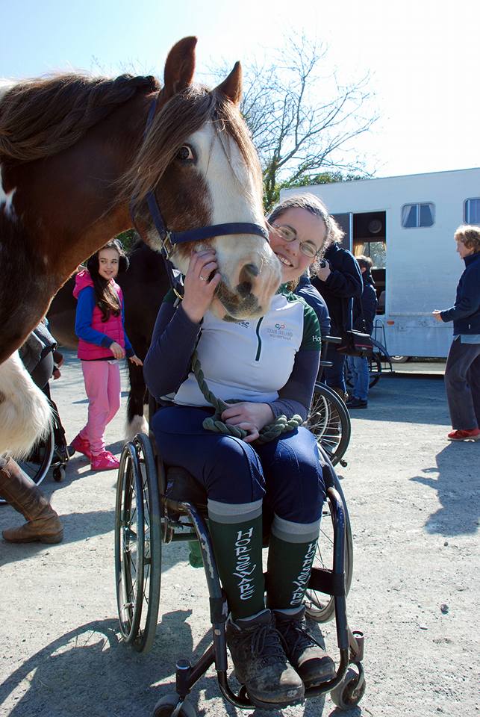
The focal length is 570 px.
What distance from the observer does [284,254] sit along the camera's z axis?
97.7 inches

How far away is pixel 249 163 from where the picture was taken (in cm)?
169

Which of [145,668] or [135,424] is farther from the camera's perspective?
[135,424]

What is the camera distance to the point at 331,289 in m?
5.76

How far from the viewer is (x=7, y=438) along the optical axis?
204 centimetres

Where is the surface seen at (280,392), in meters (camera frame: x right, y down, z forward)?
(0.16, 0.13, 2.26)

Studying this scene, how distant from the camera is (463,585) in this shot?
2777mm

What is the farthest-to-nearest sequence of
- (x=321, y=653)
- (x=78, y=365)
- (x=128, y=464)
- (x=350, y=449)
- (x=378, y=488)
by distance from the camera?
(x=78, y=365)
(x=350, y=449)
(x=378, y=488)
(x=128, y=464)
(x=321, y=653)

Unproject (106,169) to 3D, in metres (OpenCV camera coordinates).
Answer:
(-0.43, -0.61, 1.84)

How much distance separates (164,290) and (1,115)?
3275 millimetres

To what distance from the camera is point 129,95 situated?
183 centimetres

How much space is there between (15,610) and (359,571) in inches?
66.0

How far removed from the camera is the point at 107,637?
2.41 m

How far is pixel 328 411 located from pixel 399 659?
2.65 metres

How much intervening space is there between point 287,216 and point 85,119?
98 cm

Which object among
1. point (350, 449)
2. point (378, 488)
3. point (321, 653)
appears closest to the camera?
point (321, 653)

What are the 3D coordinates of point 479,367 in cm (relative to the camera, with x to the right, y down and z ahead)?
(241, 9, 574)

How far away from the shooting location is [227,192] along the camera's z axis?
163 centimetres

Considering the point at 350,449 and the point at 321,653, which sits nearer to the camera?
the point at 321,653

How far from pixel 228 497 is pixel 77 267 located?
3.16ft

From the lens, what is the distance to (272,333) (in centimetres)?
211

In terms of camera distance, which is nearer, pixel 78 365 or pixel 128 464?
pixel 128 464

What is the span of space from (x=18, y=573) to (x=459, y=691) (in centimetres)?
216
